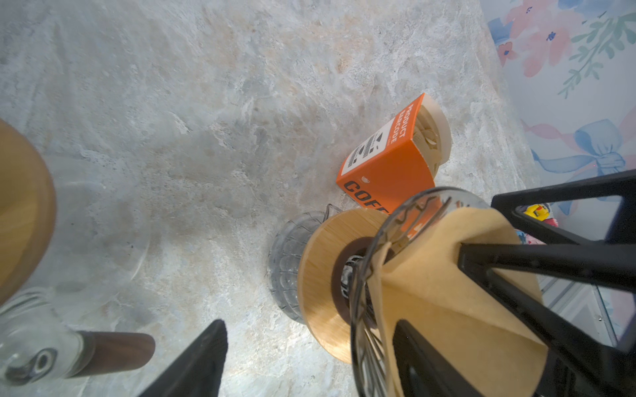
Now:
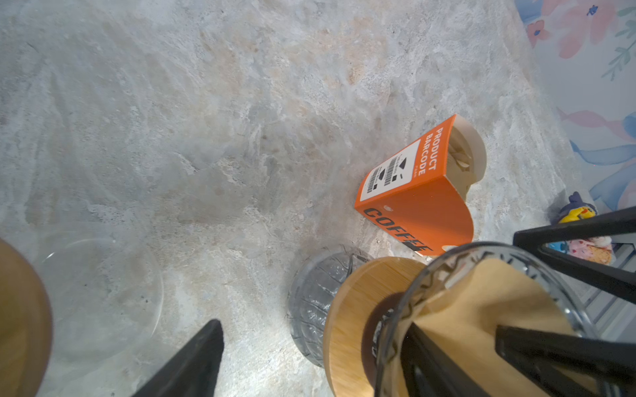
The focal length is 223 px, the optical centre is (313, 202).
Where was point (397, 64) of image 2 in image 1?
[382, 61]
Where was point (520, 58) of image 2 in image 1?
[491, 71]
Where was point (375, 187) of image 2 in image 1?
[354, 161]
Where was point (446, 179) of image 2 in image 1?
[413, 144]
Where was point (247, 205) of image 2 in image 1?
[236, 168]
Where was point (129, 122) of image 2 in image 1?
[127, 78]
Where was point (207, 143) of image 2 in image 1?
[201, 108]
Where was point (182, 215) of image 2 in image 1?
[173, 171]
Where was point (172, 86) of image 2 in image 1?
[172, 51]
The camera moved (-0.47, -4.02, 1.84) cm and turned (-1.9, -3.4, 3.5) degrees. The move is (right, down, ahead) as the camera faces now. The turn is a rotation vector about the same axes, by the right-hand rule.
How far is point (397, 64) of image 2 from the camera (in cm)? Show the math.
In image 1: (382, 61)
Lens distortion: small, but non-square pixels can throw off triangulation
Estimated depth ~ 30.7 cm
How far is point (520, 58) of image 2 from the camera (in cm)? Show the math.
In image 1: (491, 71)
Lens distortion: small, but non-square pixels can throw off triangulation
Estimated depth ~ 38.7 cm
